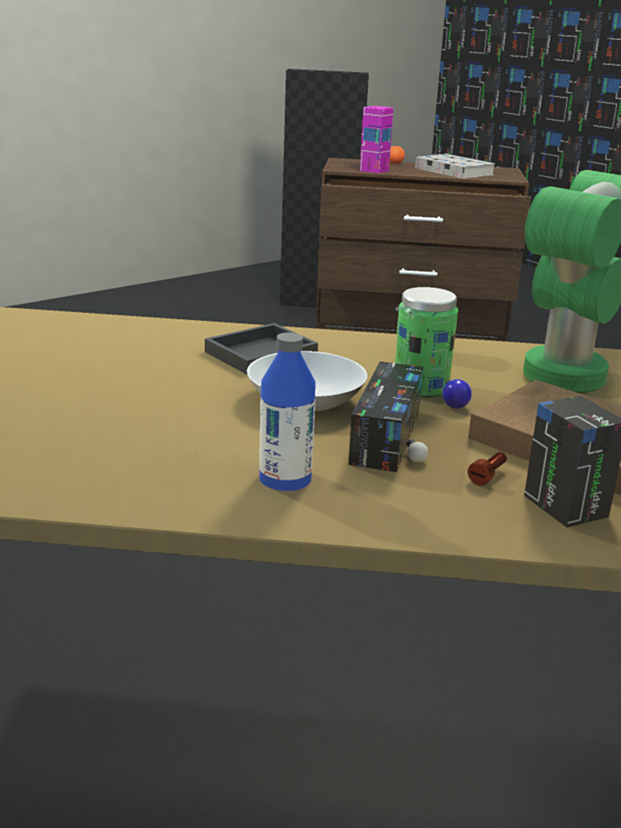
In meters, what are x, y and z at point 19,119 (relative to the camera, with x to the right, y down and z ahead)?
(-1.245, -1.259, 3.869)

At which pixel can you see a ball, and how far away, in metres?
(457, 394), 1.299 metres

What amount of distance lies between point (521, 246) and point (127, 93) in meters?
2.27

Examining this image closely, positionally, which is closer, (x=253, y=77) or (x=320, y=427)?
(x=320, y=427)

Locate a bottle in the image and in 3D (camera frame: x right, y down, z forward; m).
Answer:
(287,418), at (-0.027, 0.005, 1.043)

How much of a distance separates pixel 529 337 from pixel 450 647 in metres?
2.24

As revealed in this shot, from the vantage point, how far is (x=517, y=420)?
3.949 feet

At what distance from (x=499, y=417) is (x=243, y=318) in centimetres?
297.9

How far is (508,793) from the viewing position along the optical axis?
167.5 centimetres

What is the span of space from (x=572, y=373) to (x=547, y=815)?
825 mm

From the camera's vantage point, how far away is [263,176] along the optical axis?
4783 mm

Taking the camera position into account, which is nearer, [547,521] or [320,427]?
[547,521]

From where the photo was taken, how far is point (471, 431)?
1228 millimetres

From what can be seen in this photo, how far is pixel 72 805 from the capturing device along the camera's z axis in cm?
161.2

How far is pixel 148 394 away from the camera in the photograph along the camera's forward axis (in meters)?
1.33

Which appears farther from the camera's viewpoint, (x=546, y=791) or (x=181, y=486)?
(x=546, y=791)

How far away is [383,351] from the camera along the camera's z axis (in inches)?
60.31

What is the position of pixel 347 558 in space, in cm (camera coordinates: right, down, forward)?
(4.0, 15.7, 98.3)

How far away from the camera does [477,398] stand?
53.69 inches
